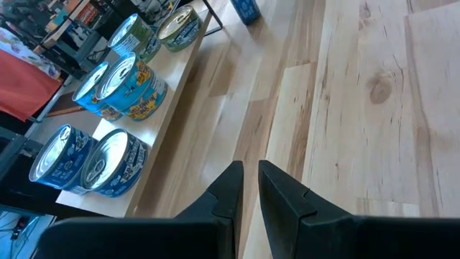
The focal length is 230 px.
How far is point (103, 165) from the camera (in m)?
0.286
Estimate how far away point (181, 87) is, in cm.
36.9
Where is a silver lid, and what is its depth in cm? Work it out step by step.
Position in the image: (108, 155)
Opposite edges: (88, 189), (122, 130)
Apparent span = sqrt((122 - 88)^2 + (189 - 130)^2) = 68 px
True span ≈ 8.1 cm
Distance from the camera = focal length * true span / apparent span = 230 * 8.1 / 68 = 27.4 cm
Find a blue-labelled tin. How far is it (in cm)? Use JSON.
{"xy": [246, 14], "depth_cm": 41.3}
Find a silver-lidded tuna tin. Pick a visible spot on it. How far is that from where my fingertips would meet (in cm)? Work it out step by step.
Where the fingertips would meet: at (253, 172), depth ≈ 11.0 cm
Silver-lidded tuna tin: at (112, 168), depth ≈ 26.8 cm
Ahead = object depth - fingertip depth = 26.8 - 11.0 = 15.8 cm
Right of the fingertips ≈ -14.8 cm
Down from the fingertips ≈ 2.3 cm
Straight-line distance = sqrt(ahead^2 + right^2 + down^2) = sqrt(15.8^2 + (-14.8)^2 + 2.3^2) = 21.8 cm
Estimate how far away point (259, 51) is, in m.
0.367
